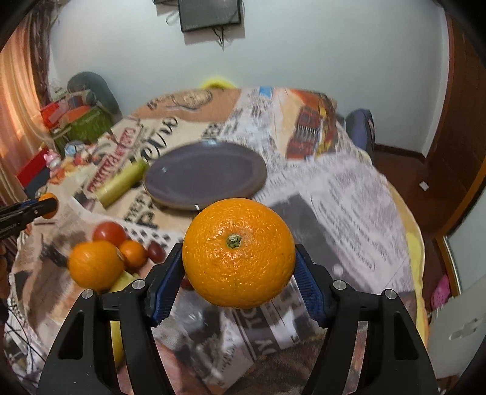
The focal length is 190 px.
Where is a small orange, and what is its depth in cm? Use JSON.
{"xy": [238, 249], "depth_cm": 9.0}
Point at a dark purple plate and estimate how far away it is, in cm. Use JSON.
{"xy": [194, 176], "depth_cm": 29.7}
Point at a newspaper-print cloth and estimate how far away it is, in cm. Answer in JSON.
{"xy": [336, 204], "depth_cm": 23.6}
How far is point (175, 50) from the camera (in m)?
0.950
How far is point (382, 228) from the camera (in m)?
0.201
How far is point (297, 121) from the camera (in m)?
0.392
